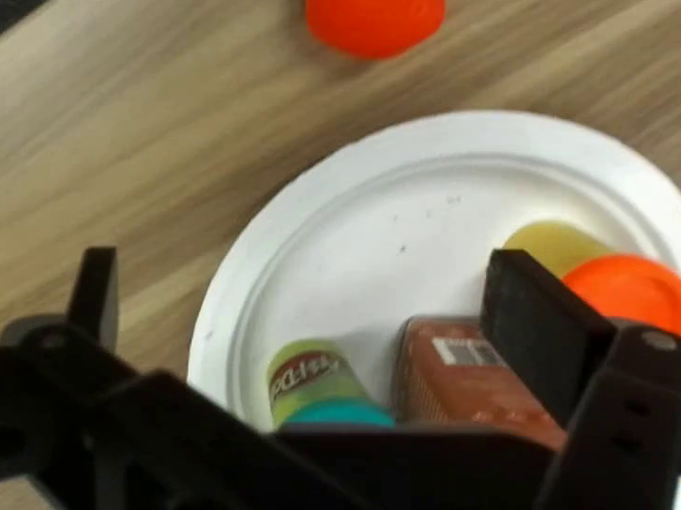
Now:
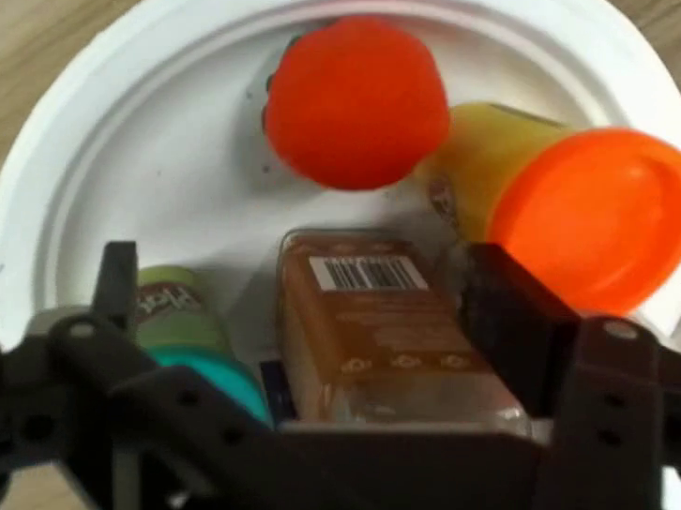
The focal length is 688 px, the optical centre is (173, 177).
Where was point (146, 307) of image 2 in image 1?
[311, 369]
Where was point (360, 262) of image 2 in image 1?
[470, 343]
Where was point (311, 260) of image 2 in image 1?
[434, 340]
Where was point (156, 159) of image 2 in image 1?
[319, 260]
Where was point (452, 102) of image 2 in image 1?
[537, 227]
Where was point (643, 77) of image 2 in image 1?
[680, 216]
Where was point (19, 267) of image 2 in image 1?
[222, 334]
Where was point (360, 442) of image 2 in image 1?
on the gripper
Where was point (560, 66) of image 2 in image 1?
[618, 205]
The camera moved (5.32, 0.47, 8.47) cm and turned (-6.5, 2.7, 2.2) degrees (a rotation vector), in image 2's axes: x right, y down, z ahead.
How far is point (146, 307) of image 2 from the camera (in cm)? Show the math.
Match in image 1: (311, 369)
Lens distortion: small
Corrected for the turn = (311, 369) rotated by (6.5, -2.7, -2.2) degrees = (280, 281)
Shift in x = 280 - 146 = 134 px
Pixels from centre = 280 - 173 = 107 px
Depth = (focal length * move right - pixels from centre * move ahead) / shift = (688 * 5.32 - 107 * 8.47) / 134 = (3660.16 - 906.29) / 134 = 2753.87 / 134 = 20.6 cm
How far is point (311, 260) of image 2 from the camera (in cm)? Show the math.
Match in image 1: (434, 340)
Lens distortion: small
Corrected for the turn = (434, 340) rotated by (6.5, -2.7, -2.2) degrees = (397, 248)
Shift in x = 397 - 311 = 86 px
Pixels from centre = 397 - 173 = 224 px
Depth = (focal length * move right - pixels from centre * move ahead) / shift = (688 * 5.32 - 224 * 8.47) / 86 = (3660.16 - 1897.28) / 86 = 1762.88 / 86 = 20.5 cm
